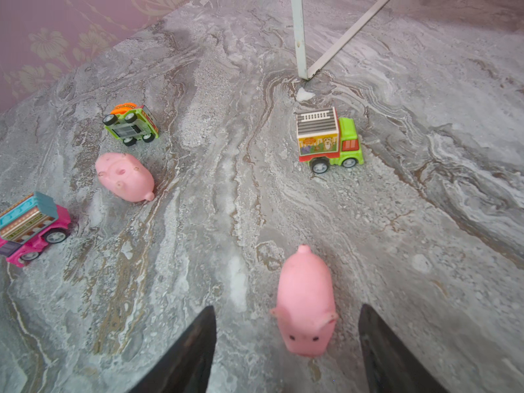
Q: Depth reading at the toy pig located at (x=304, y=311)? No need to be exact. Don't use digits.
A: ten centimetres
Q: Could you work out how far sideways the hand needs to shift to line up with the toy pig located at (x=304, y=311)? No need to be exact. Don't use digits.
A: right one centimetre
